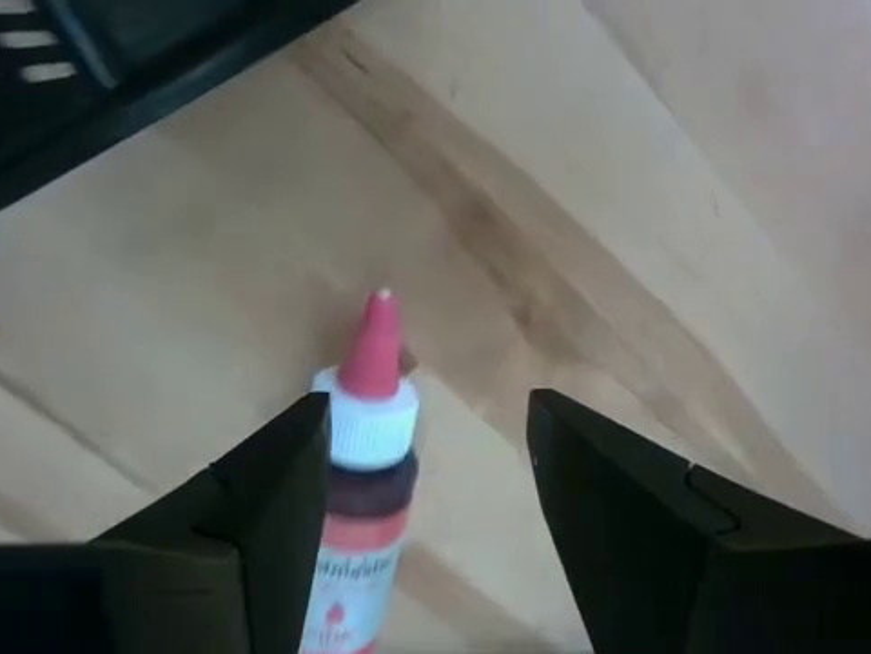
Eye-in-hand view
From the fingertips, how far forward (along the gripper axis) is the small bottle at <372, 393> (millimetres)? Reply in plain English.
Only counting the approach direction, the small bottle at <372, 393> is forward of the fingertip plane by 34mm.
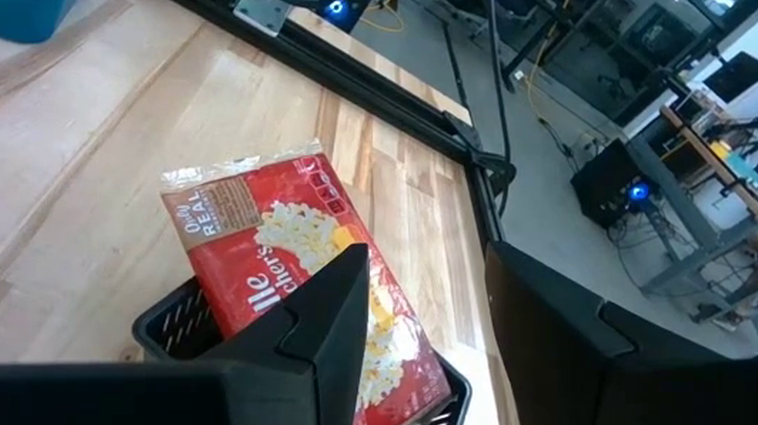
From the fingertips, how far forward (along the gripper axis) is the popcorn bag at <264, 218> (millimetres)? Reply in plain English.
Only counting the approach direction, the popcorn bag at <264, 218> is forward of the fingertip plane by 122mm.
